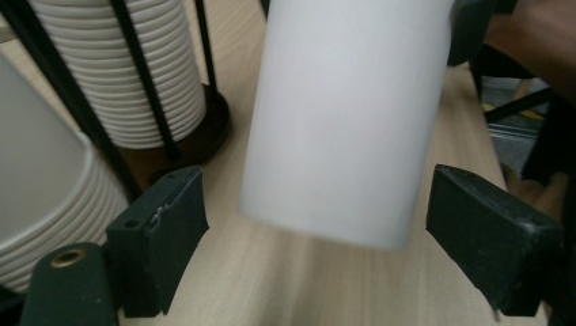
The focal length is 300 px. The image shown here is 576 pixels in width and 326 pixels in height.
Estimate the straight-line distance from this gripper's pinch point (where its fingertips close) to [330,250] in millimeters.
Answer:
67

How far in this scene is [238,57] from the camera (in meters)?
0.31

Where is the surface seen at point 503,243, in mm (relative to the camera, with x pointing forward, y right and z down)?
(66, 49, 18)

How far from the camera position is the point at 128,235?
0.06 metres

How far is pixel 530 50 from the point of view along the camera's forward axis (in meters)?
0.22

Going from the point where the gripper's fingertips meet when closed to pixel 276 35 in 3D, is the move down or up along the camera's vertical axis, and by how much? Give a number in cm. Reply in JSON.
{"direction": "up", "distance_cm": 5.0}

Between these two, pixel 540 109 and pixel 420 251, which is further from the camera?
pixel 540 109

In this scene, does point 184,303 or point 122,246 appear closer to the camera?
point 122,246

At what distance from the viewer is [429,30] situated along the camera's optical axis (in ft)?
0.28

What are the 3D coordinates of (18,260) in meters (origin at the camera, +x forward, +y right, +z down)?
(0.111, -0.102, 0.037)

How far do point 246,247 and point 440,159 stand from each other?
148 mm

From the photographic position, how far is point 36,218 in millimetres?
110

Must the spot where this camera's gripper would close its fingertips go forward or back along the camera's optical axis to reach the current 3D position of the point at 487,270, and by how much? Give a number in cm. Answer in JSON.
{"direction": "back", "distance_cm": 4.2}

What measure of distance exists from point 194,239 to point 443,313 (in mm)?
127

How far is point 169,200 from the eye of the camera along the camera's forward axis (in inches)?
2.98

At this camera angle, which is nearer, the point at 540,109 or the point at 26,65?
the point at 26,65

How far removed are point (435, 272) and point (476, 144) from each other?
0.11m

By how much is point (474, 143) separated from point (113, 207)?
0.24 meters

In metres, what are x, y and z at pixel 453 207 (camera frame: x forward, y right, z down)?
(0.084, 0.047, 0.012)

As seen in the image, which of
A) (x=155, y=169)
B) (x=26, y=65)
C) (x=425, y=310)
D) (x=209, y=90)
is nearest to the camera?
(x=425, y=310)

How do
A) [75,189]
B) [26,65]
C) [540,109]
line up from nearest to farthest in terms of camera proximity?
[75,189] → [26,65] → [540,109]

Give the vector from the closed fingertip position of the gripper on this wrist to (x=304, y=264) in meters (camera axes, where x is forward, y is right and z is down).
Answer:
(0.046, -0.001, 0.047)

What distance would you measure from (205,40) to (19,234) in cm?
15.2

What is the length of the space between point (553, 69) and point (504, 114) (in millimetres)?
852

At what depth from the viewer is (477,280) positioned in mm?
75

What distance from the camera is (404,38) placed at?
0.276 feet

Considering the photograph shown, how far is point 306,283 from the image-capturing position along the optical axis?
152 millimetres
